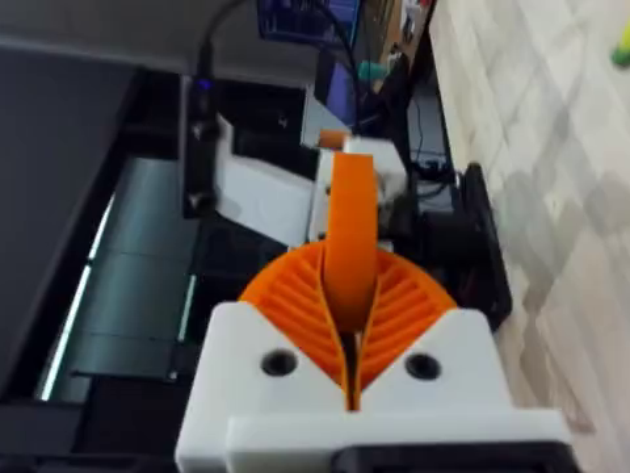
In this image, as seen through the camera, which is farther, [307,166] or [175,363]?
[175,363]

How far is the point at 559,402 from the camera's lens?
1.144 feet

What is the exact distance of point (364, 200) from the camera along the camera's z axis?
0.494 ft

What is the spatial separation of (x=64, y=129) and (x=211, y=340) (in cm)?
362.6

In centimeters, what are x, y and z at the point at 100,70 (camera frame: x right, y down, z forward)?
(-159.5, -124.0, 362.6)

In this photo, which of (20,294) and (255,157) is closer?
(255,157)

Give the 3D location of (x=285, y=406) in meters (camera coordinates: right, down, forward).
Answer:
(-0.006, 0.036, 0.102)

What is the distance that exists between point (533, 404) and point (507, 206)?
0.188 m

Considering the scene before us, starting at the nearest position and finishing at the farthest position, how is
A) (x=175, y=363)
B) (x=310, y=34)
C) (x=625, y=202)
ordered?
(x=625, y=202)
(x=310, y=34)
(x=175, y=363)

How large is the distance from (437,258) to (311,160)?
173 mm

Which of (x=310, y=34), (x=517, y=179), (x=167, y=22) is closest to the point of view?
(x=517, y=179)

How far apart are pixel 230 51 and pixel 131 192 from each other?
126.5cm

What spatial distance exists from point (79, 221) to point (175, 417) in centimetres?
153.4

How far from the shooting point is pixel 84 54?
3.649 meters

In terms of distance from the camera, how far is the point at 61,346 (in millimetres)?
2746

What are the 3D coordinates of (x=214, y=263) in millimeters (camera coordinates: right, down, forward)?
(-732, 196, 3554)

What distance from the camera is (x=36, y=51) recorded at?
3.547 m

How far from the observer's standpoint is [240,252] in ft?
11.959

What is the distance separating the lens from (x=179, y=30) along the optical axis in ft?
11.581

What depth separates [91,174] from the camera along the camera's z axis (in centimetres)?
311.1

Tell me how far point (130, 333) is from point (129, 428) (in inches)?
52.17

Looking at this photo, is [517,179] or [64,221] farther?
[64,221]

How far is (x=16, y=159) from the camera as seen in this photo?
10.002ft
